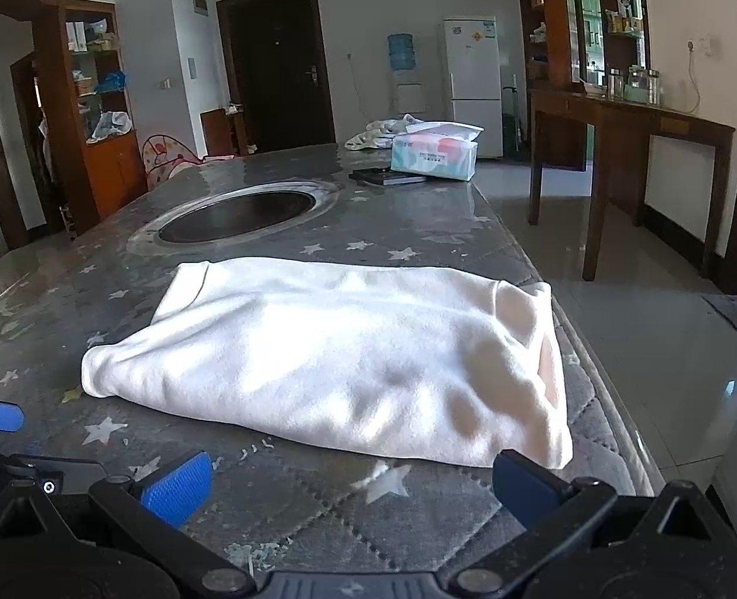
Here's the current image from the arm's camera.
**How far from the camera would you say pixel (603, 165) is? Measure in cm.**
The camera sees pixel (603, 165) at a depth of 147.8 centimeters.

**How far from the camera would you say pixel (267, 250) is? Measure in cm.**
The camera sees pixel (267, 250) at a depth of 43.9 centimeters.

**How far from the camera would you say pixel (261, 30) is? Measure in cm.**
The camera sees pixel (261, 30) at a depth of 386.2 centimeters.

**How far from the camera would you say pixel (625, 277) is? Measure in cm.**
The camera sees pixel (625, 277) at a depth of 174.0 centimeters.

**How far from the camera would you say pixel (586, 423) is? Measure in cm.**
The camera sees pixel (586, 423) at a depth of 19.5 centimeters.

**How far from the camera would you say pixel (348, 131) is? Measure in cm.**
The camera sees pixel (348, 131) at a depth of 433.1 centimeters.

